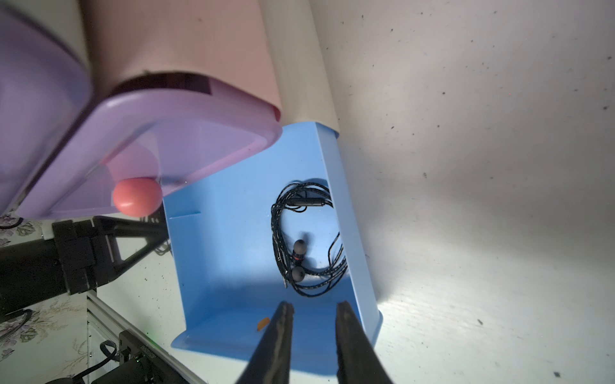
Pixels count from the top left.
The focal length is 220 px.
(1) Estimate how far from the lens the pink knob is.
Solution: 4.9 in
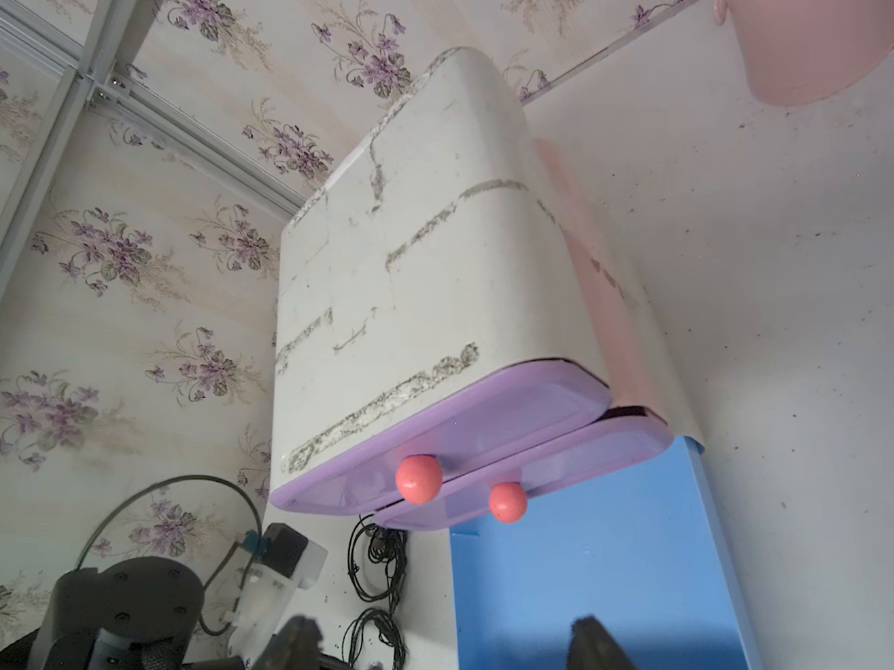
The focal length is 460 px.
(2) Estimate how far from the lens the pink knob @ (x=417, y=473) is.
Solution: 8.7 in
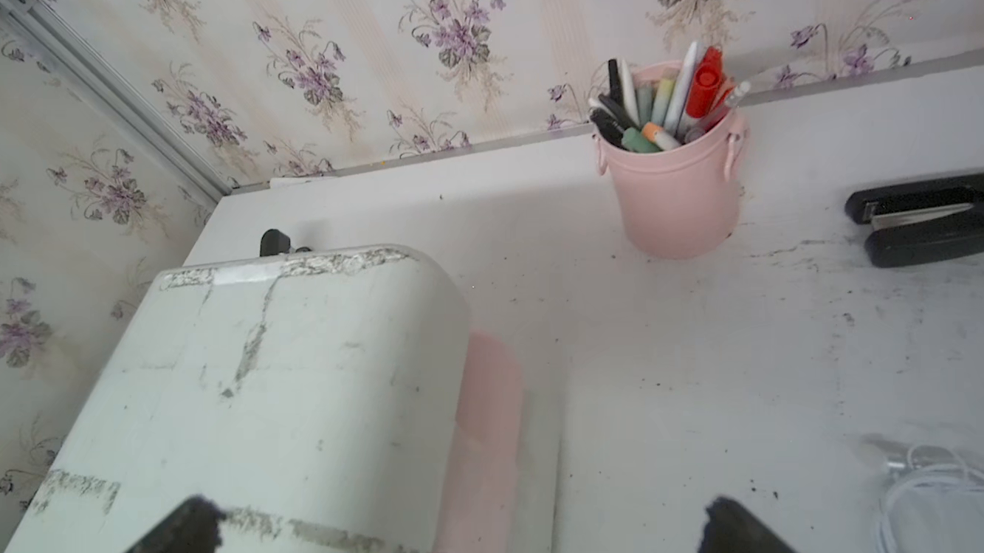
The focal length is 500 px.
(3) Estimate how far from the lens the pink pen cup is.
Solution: 14.2 in
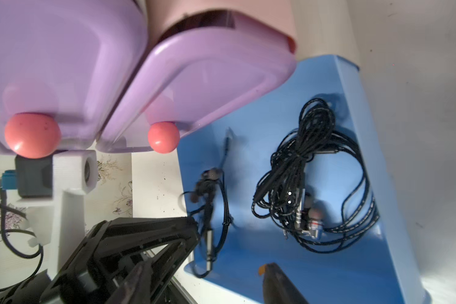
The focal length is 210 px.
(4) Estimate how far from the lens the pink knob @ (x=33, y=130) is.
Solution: 4.0 in
